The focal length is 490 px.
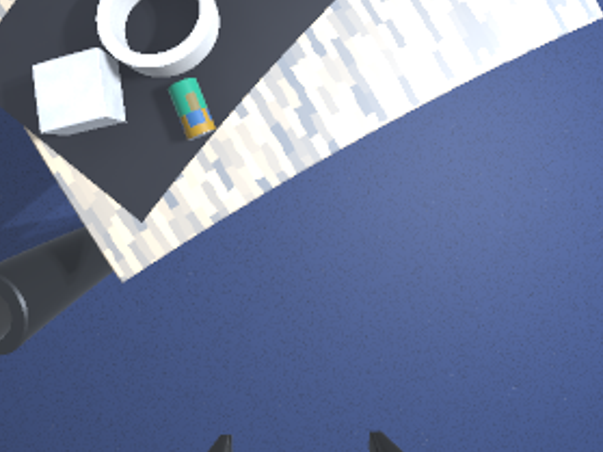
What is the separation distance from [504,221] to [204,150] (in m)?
0.99

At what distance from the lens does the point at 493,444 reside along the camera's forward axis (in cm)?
129.4

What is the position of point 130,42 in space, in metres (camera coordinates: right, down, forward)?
(-0.152, -0.174, 0.411)

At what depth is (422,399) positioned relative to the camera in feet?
4.11

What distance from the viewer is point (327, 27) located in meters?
0.42

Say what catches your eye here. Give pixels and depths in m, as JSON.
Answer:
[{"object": "block", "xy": [78, 94], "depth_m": 0.357}, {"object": "battery", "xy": [191, 109], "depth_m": 0.398}]

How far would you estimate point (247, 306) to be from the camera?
1.18m

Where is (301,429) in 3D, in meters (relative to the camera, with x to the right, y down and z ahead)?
(0.004, 0.547, 1.237)

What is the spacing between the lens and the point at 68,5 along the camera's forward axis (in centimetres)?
40.0

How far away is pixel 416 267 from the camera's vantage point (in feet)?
3.94

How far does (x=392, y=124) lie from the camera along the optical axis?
1.15 m

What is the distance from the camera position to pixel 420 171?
1169mm
